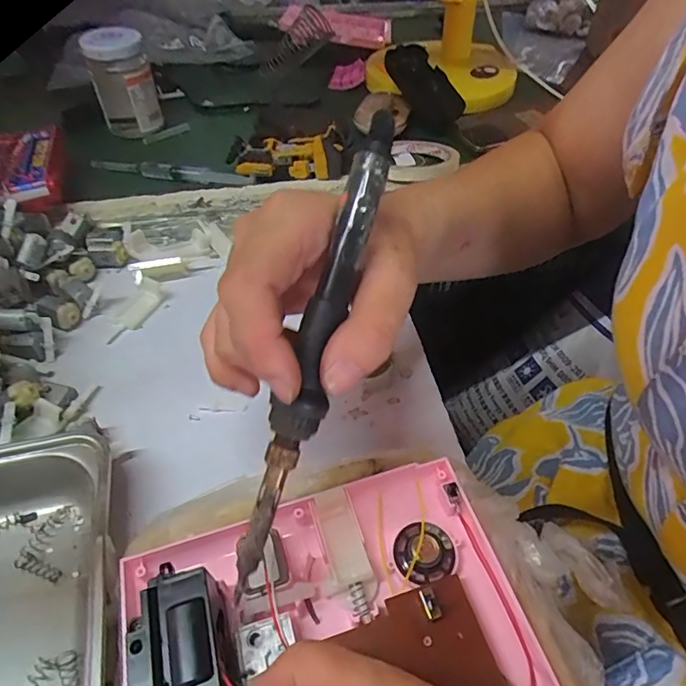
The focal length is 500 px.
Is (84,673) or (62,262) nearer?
(84,673)

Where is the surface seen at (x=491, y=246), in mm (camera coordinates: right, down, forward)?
(96, -63, 323)

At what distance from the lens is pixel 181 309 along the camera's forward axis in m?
0.391

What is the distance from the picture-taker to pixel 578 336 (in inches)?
31.76

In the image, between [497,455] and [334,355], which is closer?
[334,355]

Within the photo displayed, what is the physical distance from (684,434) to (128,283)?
1.230 ft

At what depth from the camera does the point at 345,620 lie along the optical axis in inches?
8.74

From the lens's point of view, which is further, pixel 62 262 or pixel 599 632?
pixel 62 262

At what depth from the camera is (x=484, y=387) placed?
0.930 m

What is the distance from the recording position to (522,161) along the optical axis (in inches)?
13.34

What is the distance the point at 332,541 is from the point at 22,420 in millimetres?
207

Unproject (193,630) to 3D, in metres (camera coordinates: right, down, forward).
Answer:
(-0.055, 0.107, 0.185)

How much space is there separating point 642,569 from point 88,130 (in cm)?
64.8

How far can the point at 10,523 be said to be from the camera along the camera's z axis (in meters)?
0.272

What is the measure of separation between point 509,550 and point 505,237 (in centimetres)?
19.5

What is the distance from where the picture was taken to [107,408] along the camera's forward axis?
1.074 ft

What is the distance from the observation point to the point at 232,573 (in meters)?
0.236

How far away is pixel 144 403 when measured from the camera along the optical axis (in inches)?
13.08

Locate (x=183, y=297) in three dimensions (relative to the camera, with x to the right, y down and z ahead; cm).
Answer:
(-12.9, -3.7, 40.1)

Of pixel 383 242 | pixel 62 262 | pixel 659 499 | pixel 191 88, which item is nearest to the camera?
pixel 383 242

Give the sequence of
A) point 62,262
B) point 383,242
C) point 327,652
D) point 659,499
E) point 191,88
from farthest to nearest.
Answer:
point 191,88 → point 62,262 → point 659,499 → point 383,242 → point 327,652

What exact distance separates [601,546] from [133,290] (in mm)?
374

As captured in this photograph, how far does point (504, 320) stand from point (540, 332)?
0.066 m
